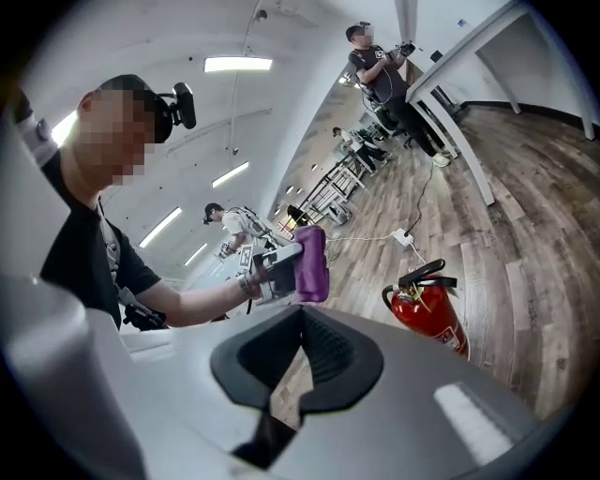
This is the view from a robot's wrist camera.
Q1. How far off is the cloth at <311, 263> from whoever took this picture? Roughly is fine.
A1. Maybe 0.28 meters.

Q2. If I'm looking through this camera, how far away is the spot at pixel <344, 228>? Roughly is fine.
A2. Estimated at 2.44 meters.

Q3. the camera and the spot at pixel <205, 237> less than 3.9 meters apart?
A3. no

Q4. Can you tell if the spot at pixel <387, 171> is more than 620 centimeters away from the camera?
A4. no

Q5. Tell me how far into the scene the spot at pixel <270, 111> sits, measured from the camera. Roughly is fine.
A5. Approximately 3.23 meters.

